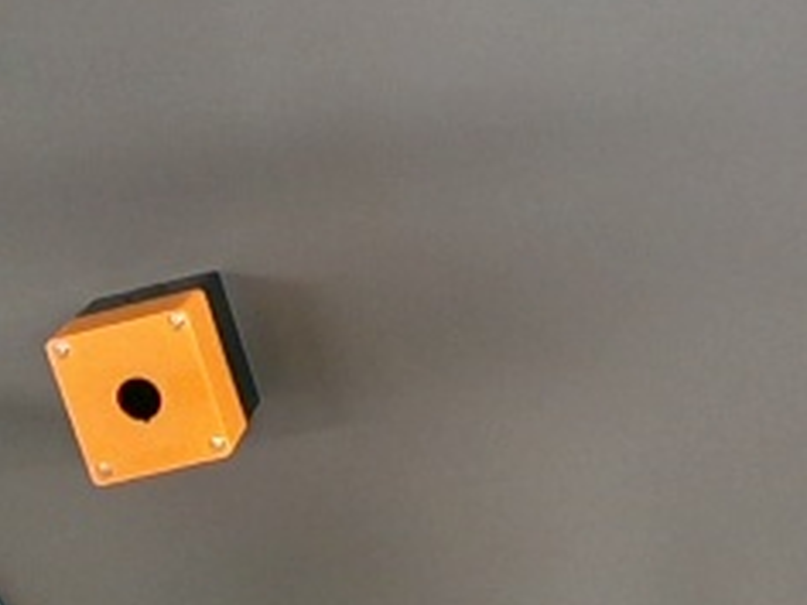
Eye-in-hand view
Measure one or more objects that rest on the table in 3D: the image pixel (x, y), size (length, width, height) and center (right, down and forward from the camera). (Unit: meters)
orange box: [159, 377]; [0.087, 0.084, 0.064]; [-0.118, 0.030, 0.691] m

